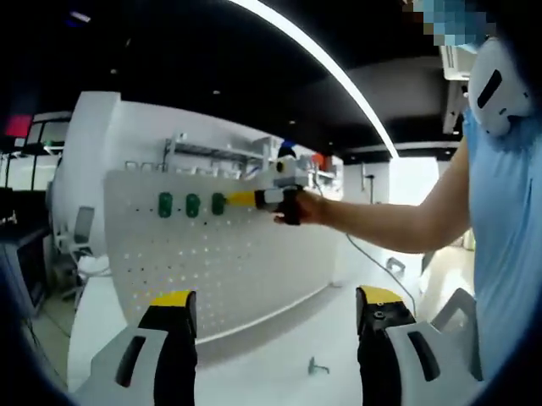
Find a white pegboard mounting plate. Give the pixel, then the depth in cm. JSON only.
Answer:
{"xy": [212, 263], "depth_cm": 33.1}

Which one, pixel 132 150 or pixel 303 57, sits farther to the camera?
pixel 132 150

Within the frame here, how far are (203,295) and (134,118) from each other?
2874 millimetres

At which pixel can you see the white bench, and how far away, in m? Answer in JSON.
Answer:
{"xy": [279, 338], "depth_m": 0.347}

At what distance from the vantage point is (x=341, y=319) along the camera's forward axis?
0.414 m

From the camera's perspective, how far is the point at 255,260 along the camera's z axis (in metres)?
0.406

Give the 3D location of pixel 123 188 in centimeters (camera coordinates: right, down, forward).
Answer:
(-24.1, -2.9, 21.3)

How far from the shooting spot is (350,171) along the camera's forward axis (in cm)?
547.4

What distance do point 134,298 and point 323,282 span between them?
62.5 centimetres

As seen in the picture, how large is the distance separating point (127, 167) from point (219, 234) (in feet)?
8.454

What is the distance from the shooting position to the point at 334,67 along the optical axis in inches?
57.22

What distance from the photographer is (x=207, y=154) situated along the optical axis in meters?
2.566

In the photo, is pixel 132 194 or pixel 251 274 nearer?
pixel 132 194

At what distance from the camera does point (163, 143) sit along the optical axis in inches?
88.05

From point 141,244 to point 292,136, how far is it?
398.0 cm

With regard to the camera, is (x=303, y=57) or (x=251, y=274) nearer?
(x=251, y=274)

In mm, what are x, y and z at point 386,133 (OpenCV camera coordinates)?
(2404, -1554, 3046)

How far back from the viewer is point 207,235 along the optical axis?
324 millimetres

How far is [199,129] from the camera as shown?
8.602 feet
